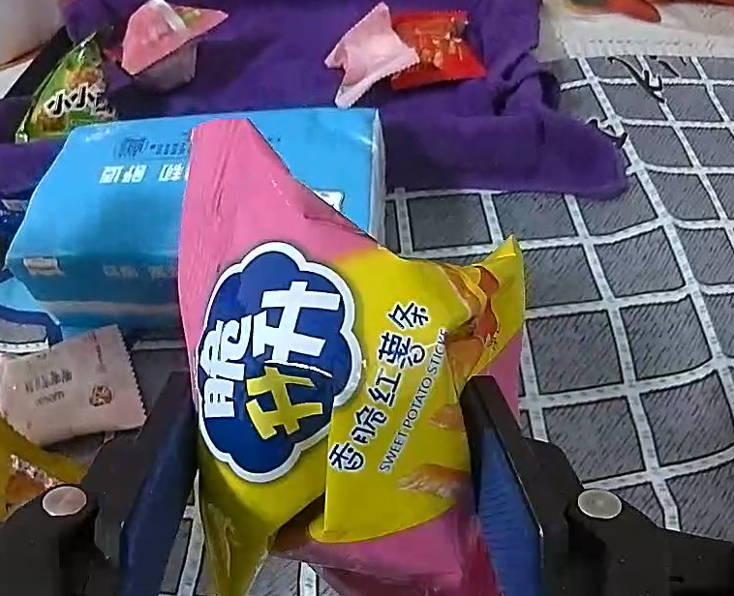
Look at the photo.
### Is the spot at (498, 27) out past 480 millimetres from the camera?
No

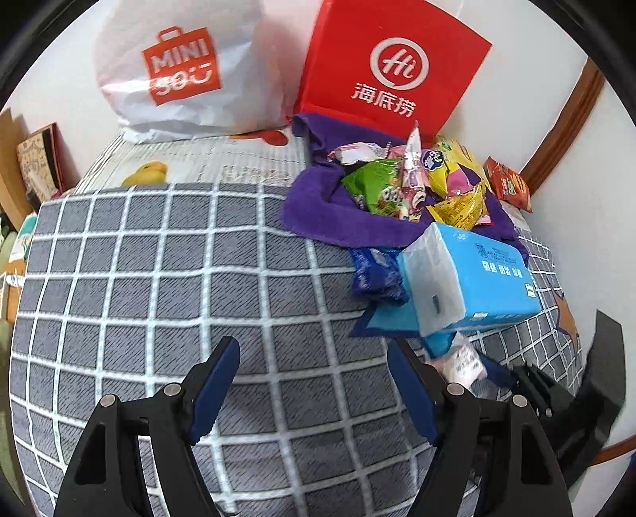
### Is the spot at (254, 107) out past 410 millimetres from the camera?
No

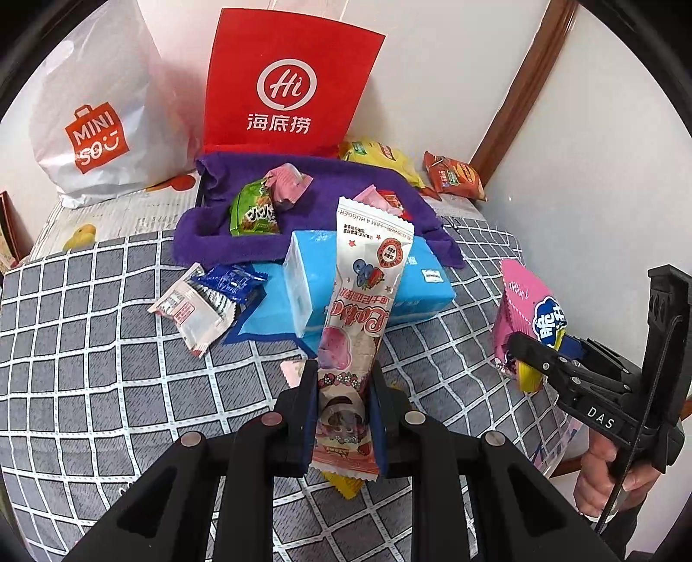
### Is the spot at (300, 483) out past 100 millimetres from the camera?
Yes

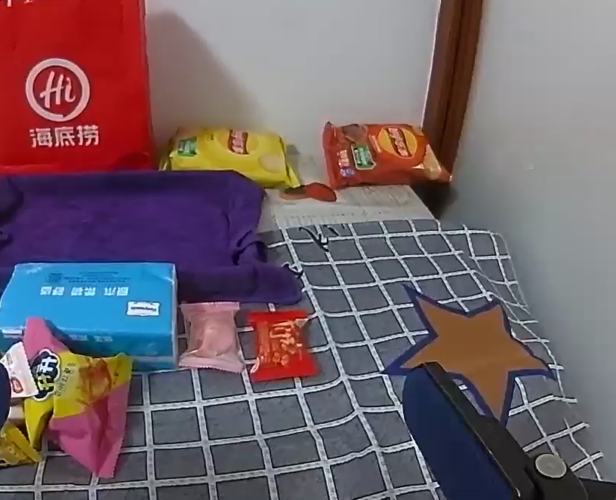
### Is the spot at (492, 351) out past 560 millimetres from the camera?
No

